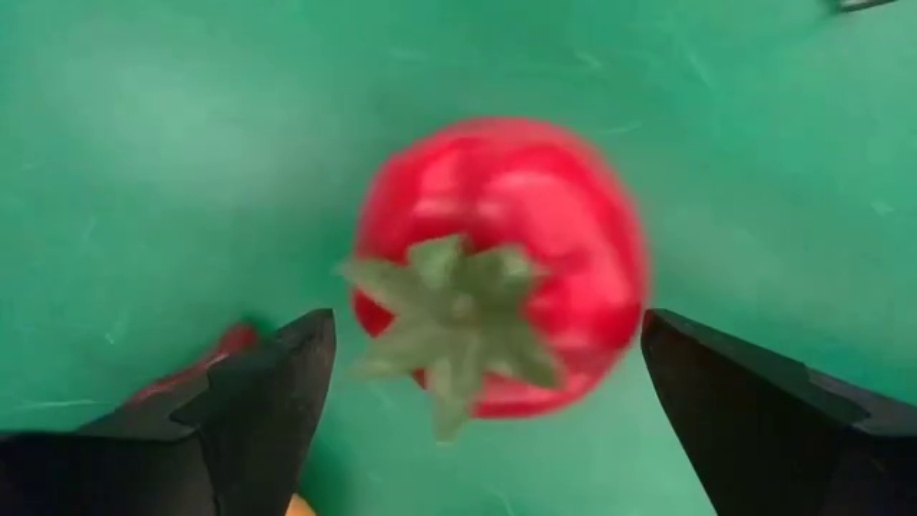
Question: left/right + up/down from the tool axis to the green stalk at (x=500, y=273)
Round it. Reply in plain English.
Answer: Adjust 0 cm left and 2 cm up.

